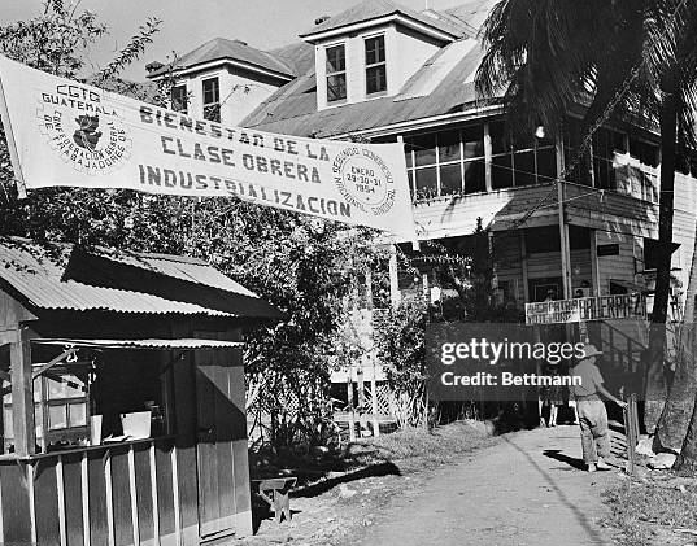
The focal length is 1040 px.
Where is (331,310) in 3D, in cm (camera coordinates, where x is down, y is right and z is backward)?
(57, -25, -1563)

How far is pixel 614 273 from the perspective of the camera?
1102 inches

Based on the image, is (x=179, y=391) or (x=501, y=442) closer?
(x=179, y=391)

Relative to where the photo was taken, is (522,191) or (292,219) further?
(522,191)

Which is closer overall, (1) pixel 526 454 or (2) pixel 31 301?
(2) pixel 31 301

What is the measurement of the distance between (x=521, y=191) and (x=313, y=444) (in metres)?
10.3

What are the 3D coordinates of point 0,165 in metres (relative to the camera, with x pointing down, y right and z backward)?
(-1.03, -3.33, -9.95)

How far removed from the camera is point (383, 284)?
1850 cm

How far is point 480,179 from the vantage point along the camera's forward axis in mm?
25966

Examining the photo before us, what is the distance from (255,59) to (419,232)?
36.9 ft

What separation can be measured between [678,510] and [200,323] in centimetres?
570

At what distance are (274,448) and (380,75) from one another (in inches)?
572

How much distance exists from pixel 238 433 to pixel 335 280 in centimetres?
461

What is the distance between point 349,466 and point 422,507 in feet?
12.5

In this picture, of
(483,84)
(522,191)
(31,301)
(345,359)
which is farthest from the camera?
(522,191)

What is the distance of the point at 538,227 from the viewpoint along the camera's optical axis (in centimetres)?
2613

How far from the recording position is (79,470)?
30.0 feet

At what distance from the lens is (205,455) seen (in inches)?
426

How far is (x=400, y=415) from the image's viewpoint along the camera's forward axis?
67.2 ft

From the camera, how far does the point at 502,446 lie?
18750mm

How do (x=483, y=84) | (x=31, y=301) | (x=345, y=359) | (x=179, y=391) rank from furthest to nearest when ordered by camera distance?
1. (x=483, y=84)
2. (x=345, y=359)
3. (x=179, y=391)
4. (x=31, y=301)

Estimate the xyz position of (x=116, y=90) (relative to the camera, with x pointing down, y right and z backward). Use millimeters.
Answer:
(-2106, -2674, -11939)

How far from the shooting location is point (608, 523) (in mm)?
11079
